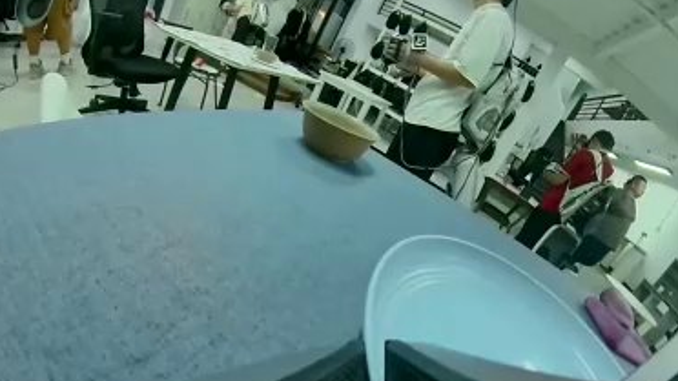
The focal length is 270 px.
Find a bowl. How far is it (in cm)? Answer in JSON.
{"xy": [334, 133], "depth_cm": 33.2}
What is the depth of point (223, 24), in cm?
347.7
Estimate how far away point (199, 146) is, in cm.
22.5
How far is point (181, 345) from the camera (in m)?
0.09
